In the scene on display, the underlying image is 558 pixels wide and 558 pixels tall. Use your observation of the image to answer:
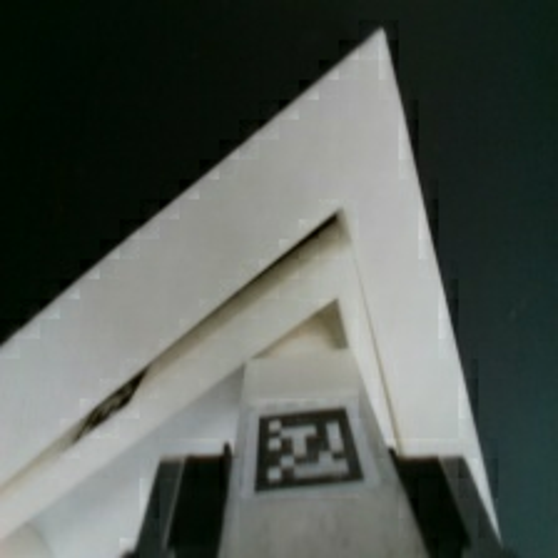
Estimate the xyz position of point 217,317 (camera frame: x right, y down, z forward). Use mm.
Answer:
(-18, 7, 110)

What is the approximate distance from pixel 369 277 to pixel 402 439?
0.094 ft

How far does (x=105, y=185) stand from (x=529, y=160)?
0.465 feet

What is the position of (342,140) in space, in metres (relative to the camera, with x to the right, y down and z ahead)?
(0.016, -0.020, 0.103)

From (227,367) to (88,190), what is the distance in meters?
0.06

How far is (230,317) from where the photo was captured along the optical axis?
0.11 metres

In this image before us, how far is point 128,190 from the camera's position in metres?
0.13

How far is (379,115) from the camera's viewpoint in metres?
0.10

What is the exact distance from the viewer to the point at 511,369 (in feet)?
0.46

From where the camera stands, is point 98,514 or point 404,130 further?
point 98,514

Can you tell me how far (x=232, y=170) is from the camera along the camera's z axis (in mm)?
104

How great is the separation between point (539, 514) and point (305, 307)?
10.7 centimetres

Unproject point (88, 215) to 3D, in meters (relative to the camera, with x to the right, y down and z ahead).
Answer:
(-0.065, -0.011, 0.132)

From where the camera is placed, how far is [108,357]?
108 mm

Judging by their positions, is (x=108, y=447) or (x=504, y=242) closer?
(x=108, y=447)

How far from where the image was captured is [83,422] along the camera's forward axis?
0.369 ft

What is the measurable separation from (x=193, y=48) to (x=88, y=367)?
2.50 inches

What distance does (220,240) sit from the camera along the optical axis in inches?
4.14

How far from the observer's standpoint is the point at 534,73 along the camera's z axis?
130 millimetres

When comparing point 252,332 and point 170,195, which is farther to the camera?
point 170,195
